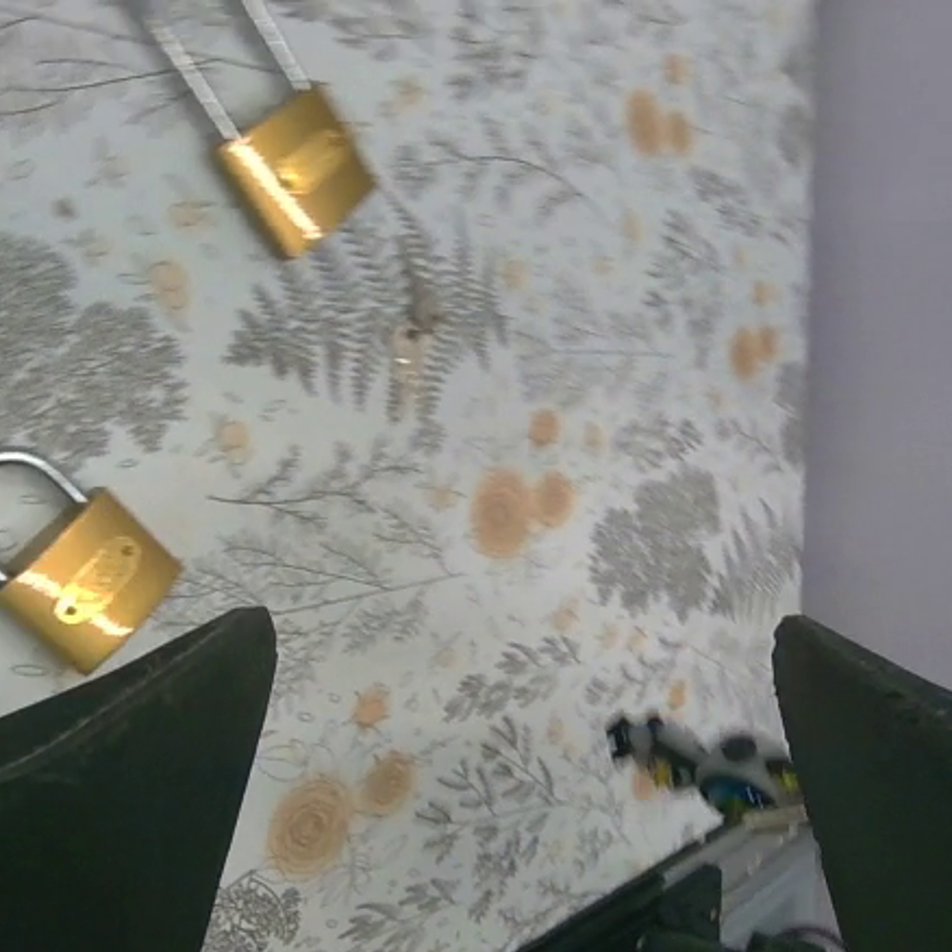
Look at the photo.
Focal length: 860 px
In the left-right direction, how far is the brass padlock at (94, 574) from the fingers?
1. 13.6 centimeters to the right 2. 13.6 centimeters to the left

2

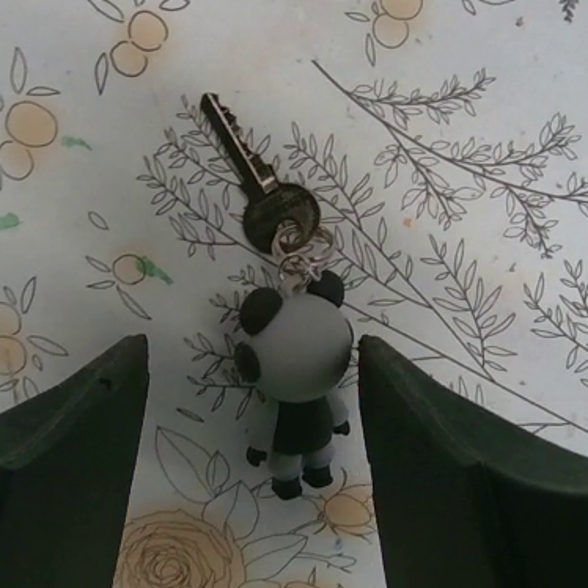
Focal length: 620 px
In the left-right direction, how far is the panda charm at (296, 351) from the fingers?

1.0 centimeters to the right

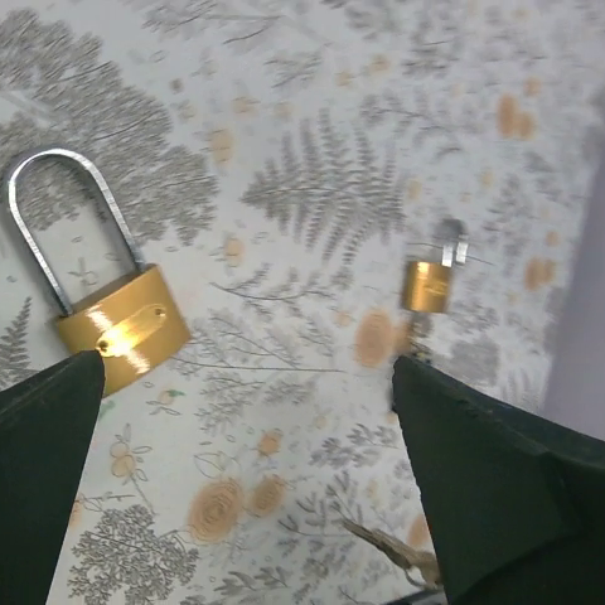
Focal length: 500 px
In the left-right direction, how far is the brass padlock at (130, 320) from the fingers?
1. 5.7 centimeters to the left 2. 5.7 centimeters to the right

1

